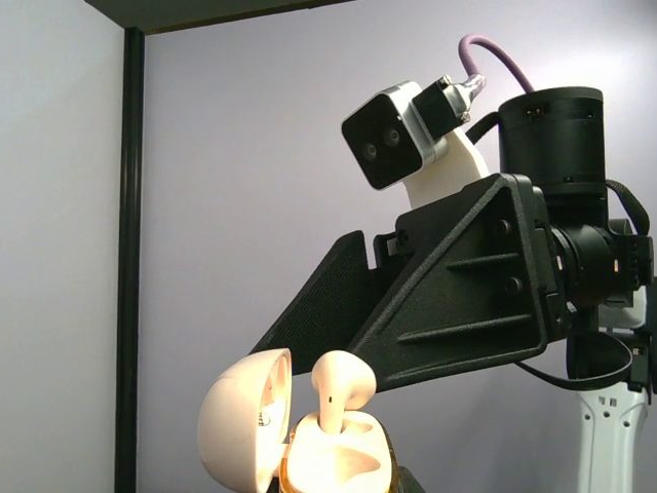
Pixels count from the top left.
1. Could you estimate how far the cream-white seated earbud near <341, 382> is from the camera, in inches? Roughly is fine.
~5 in
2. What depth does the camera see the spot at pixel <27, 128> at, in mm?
~706 mm
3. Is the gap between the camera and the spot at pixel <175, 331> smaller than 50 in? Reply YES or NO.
YES
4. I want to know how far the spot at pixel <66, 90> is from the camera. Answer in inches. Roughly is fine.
~30 in
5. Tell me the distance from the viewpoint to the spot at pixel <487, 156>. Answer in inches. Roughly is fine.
~28 in
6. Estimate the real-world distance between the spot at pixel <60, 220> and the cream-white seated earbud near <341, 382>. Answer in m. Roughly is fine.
~0.80 m
